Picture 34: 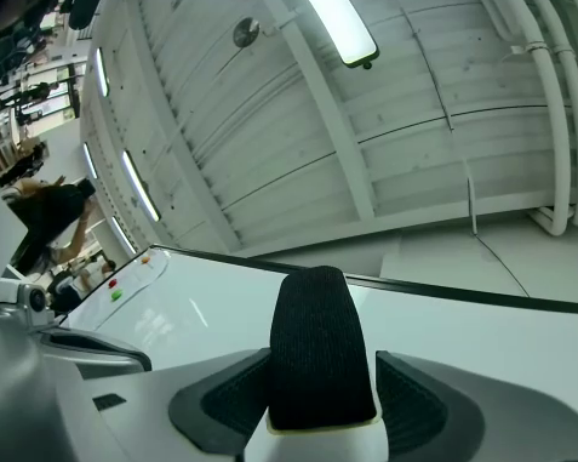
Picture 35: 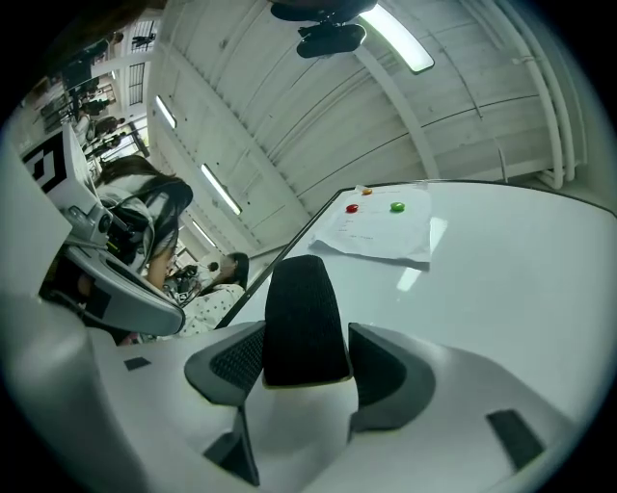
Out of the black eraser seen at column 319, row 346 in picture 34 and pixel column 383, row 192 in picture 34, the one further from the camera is pixel column 383, row 192 in picture 34.
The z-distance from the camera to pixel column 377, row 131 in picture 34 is 1.070 m.
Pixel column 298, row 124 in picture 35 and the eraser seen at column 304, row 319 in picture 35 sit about 1.974 m from each other.
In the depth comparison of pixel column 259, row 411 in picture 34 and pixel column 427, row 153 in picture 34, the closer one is pixel column 259, row 411 in picture 34.
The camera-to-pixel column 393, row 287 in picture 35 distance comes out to 0.147 m.
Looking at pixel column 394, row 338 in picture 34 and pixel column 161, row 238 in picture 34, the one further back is pixel column 161, row 238 in picture 34.
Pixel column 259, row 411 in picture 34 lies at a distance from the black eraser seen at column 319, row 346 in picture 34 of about 0.053 m.
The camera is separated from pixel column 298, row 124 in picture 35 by 1.372 m.
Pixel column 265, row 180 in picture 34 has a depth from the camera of 1.719 m.
